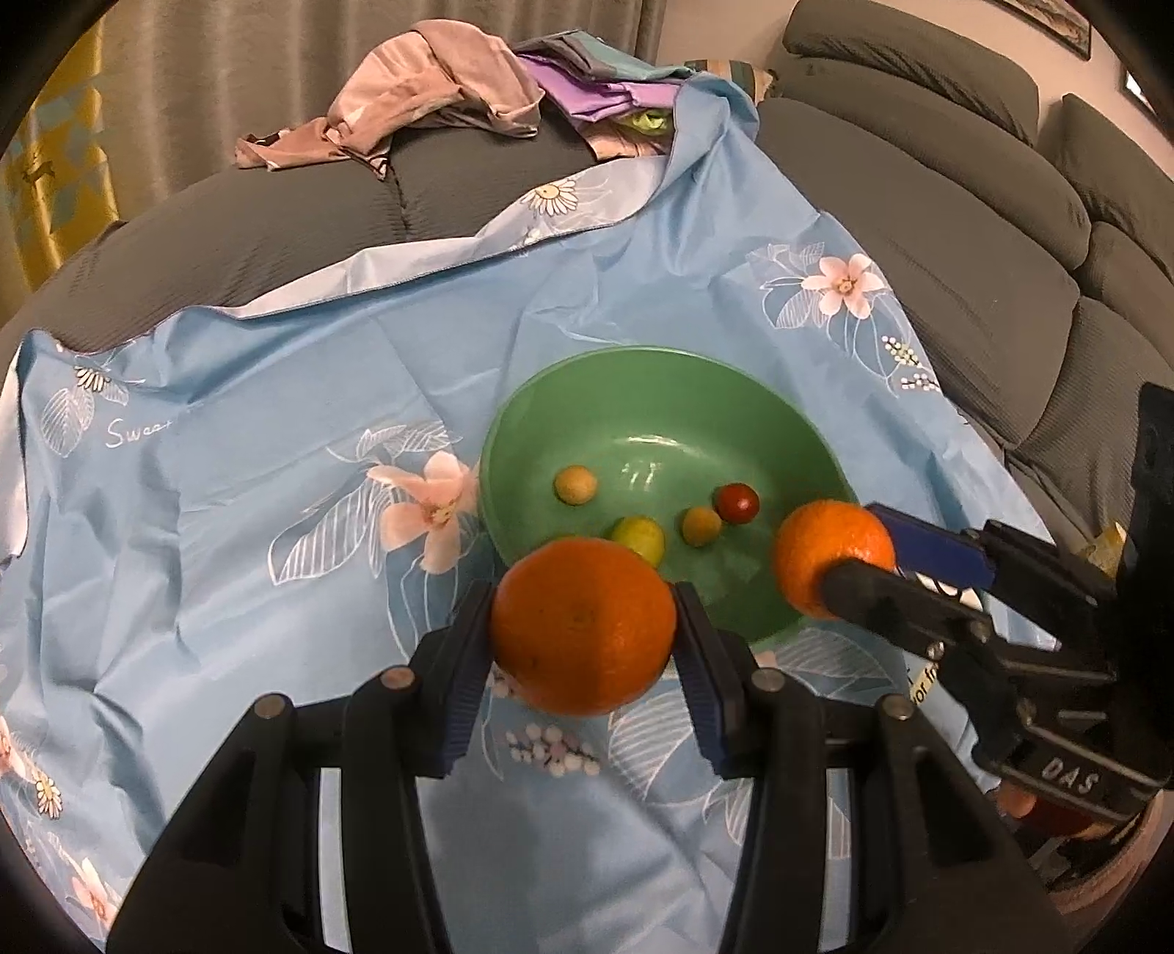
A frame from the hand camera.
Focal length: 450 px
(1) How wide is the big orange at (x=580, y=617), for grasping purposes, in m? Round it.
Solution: That'd be about 0.04 metres.
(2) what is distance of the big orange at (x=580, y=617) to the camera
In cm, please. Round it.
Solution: The camera is 9 centimetres from the big orange at (x=580, y=617).
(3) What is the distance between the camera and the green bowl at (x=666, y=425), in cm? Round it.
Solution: 32 centimetres.
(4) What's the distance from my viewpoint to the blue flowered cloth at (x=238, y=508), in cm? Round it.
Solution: Somewhere near 26 centimetres.
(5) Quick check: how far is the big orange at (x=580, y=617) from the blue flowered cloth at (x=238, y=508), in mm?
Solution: About 310 millimetres.
